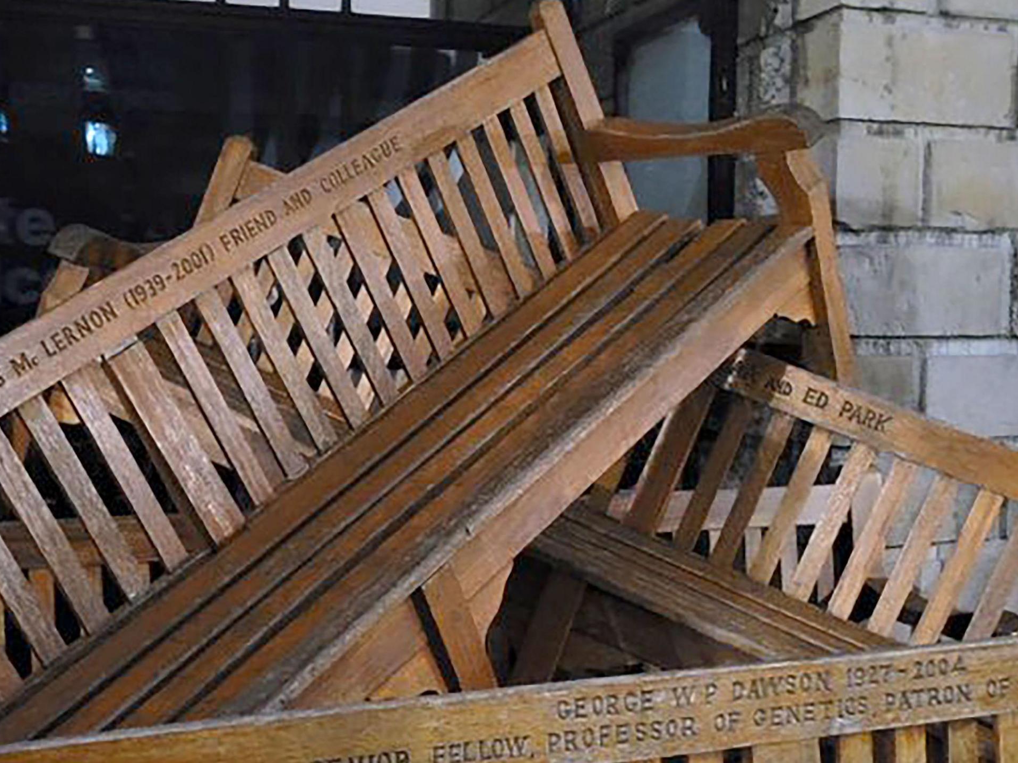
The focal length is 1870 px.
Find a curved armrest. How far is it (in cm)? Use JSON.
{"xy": [705, 136], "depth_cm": 295.9}
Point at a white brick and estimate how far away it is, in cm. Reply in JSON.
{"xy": [908, 71], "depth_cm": 374.5}
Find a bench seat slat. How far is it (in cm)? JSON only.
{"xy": [346, 470], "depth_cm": 286.6}
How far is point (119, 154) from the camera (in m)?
3.711
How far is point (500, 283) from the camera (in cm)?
320.9
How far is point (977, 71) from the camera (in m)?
3.804
